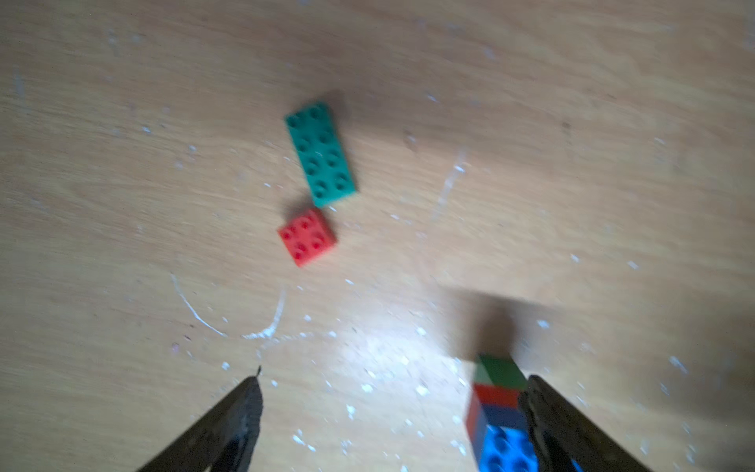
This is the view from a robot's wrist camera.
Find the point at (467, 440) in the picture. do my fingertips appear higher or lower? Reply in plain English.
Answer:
The fingertips are higher in the picture.
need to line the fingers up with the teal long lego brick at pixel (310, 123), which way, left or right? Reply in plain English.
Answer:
Relative to my fingers, the teal long lego brick at pixel (310, 123) is on my left.
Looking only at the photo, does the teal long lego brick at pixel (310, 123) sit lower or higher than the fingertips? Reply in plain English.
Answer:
The teal long lego brick at pixel (310, 123) is higher in the photo.
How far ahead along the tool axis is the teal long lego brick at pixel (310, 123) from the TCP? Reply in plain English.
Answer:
The approach depth from the fingertips to the teal long lego brick at pixel (310, 123) is about 142 millimeters.
